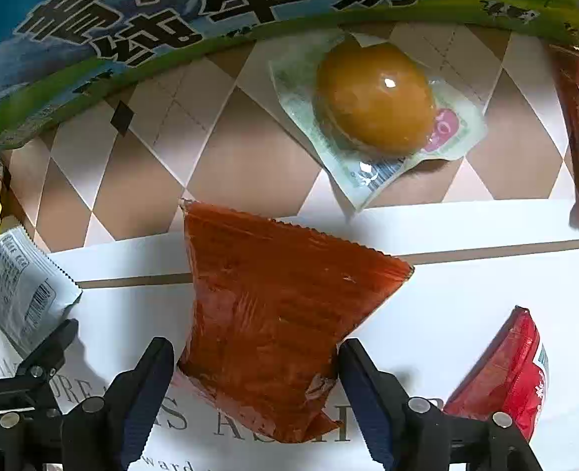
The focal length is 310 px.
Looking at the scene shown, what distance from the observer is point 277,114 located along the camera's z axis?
0.494 feet

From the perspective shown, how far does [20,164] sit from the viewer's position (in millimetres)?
181

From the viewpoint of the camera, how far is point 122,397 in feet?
0.234

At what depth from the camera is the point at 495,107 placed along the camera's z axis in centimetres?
13.1

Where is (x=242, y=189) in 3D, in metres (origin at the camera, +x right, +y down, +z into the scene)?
(-0.024, -0.024, 0.159)

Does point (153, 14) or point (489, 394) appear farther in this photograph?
point (489, 394)

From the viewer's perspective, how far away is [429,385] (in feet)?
0.524

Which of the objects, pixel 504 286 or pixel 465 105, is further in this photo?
pixel 504 286

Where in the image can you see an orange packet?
(277, 304)

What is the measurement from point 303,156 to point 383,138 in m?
0.046

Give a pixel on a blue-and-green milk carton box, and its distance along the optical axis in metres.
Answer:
(157, 25), 0.097 metres

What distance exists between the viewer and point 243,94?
15.1 centimetres

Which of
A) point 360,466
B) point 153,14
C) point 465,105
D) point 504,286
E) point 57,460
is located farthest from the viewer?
point 360,466

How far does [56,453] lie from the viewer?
50mm

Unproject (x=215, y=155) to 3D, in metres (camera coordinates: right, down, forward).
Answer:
(-0.039, -0.043, 0.158)

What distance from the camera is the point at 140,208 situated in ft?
0.556

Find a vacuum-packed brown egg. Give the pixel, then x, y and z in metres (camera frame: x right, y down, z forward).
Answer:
(377, 100), at (0.035, -0.053, 0.110)

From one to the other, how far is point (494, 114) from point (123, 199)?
22.3 cm

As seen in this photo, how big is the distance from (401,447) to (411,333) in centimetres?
10.1

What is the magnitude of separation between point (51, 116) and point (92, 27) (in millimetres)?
106

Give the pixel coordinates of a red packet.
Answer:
[511, 374]
